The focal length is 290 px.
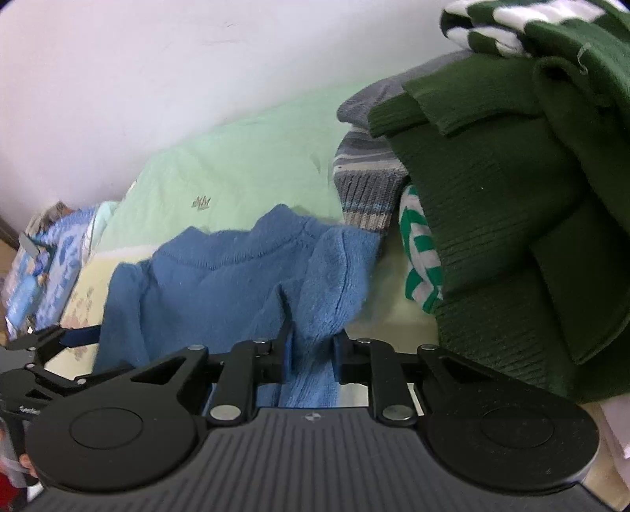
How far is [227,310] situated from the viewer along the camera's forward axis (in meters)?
0.19

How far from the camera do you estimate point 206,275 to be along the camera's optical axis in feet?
0.71

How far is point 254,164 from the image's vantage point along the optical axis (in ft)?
0.97

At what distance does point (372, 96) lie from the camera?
0.19 m

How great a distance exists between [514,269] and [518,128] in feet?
0.22

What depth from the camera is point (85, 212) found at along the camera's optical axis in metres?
0.54

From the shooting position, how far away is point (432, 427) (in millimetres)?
51

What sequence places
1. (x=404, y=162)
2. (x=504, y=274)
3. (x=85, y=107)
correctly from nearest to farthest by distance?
(x=504, y=274), (x=404, y=162), (x=85, y=107)

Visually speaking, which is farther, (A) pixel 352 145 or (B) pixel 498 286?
(A) pixel 352 145

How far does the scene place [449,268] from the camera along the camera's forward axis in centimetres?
12.2

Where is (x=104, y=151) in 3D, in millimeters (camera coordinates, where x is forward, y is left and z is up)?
(489, 454, 234)

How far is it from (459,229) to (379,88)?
133 millimetres

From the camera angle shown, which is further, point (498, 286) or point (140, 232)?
point (140, 232)

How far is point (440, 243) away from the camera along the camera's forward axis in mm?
123

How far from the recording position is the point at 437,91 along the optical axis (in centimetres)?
12.9

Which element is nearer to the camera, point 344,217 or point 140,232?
point 344,217

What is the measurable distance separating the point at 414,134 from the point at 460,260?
0.08m

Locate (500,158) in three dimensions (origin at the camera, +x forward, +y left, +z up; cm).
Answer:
(11.0, -8.5, 4.7)

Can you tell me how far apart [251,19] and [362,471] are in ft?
1.26

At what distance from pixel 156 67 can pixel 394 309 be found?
0.44 m

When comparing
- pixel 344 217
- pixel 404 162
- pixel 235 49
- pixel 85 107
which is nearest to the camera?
pixel 404 162

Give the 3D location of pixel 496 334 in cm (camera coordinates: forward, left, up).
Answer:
(10.6, -7.9, -3.2)

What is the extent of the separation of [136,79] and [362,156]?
40.1 centimetres
